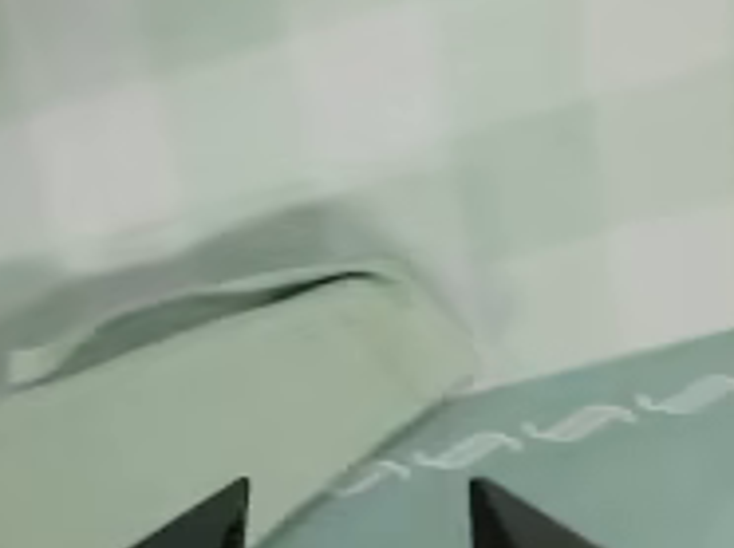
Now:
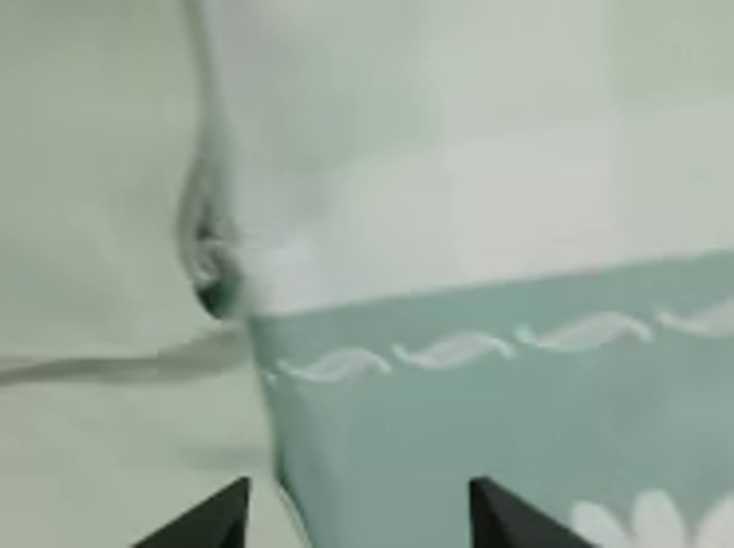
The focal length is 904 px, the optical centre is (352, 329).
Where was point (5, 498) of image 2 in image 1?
out of view
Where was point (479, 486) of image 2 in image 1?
on the gripper
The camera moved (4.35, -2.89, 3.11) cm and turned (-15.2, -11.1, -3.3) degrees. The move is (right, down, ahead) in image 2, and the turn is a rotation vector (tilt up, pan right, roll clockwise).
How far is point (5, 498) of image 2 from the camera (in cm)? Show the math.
Match in image 1: out of view, so can't triangulate
Depth ≈ 34.9 cm
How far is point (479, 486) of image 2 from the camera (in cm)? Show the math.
Match in image 1: it moves with the camera, so can't triangulate
Depth ≈ 19.1 cm
